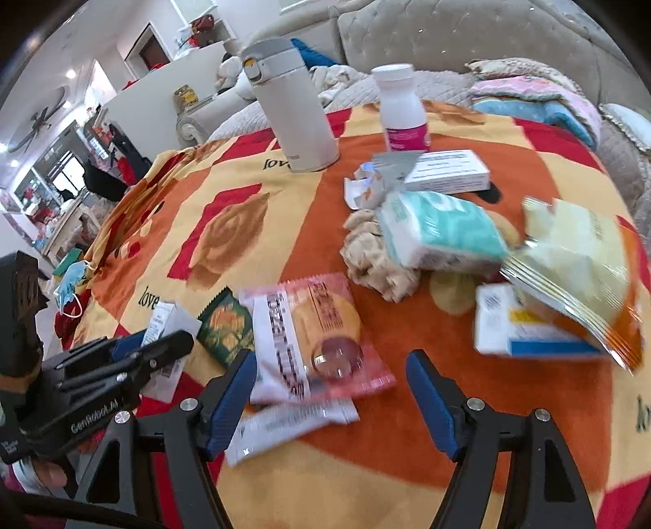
The range from the camera to the spot at pixel (300, 464) is 11.9 cm.
Taking depth into account, the spot at pixel (293, 304) and the spot at pixel (529, 379) are 14.6 cm apart.
Checking the spot at pixel (167, 418) against the spot at pixel (387, 246), the one with less depth is the spot at pixel (167, 418).
Looking at the spot at pixel (293, 304) and the spot at pixel (282, 261), what sits nearer the lens is the spot at pixel (293, 304).
As far as I can tell, the spot at pixel (529, 379) is 9.8 cm from the camera.
The real-world distance between the spot at pixel (117, 263) and the spot at pixel (300, 464) is approximately 46.7 cm.
